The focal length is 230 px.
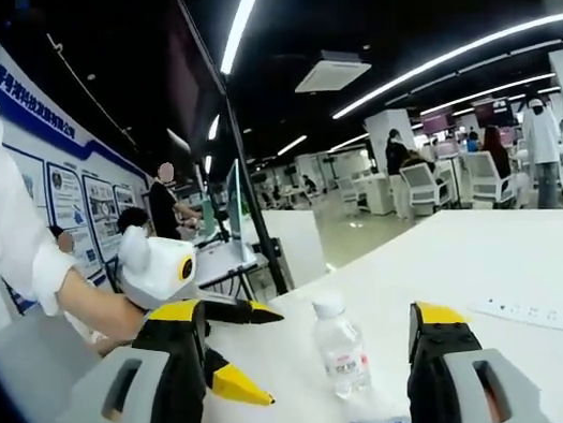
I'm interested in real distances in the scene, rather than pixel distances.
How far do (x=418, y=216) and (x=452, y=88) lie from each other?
3618 mm

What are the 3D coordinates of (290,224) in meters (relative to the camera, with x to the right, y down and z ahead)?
(0.079, 0.124, 2.077)

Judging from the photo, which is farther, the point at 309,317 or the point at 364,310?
the point at 309,317

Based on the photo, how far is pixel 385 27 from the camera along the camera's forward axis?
6.382ft

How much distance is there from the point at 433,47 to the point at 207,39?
11.086 feet

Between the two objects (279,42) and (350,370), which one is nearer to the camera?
(350,370)

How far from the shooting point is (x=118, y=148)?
3084 millimetres

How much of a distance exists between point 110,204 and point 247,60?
2.682 m

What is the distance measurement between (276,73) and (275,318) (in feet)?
11.044

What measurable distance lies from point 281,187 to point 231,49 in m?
3.495

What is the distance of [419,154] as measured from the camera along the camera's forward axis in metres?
2.546

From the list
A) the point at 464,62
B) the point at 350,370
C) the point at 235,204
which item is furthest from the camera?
the point at 464,62

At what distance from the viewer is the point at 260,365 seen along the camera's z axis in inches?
14.04

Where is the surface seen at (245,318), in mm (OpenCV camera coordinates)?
(-49, 135, 261)

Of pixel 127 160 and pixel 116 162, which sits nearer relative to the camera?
pixel 116 162

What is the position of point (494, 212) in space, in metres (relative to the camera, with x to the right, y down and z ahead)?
(0.842, 0.010, 0.595)

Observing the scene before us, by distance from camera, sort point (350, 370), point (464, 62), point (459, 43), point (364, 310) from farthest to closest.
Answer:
1. point (464, 62)
2. point (459, 43)
3. point (364, 310)
4. point (350, 370)

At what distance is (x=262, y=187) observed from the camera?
5010mm

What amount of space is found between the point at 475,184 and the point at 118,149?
532.6cm

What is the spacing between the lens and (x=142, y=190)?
4.061 metres

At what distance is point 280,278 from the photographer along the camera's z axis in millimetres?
720

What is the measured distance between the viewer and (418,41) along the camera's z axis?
2180mm

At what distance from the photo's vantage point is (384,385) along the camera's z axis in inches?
8.89
